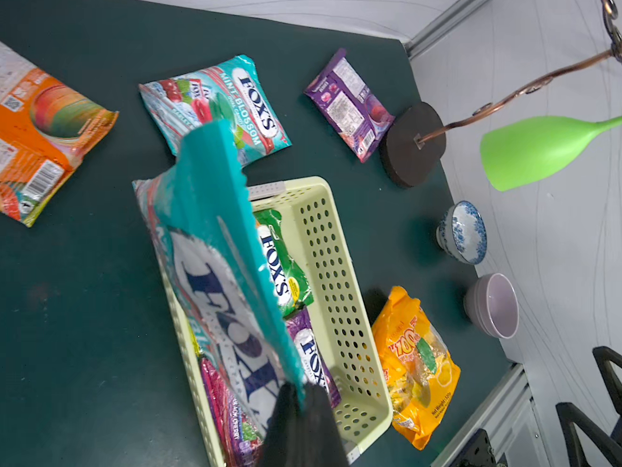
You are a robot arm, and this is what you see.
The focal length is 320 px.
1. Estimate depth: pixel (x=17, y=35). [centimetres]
31
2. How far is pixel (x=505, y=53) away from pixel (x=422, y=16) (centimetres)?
18
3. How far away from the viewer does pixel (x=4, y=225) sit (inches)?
11
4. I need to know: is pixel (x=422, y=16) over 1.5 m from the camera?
no
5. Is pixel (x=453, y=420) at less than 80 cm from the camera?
yes
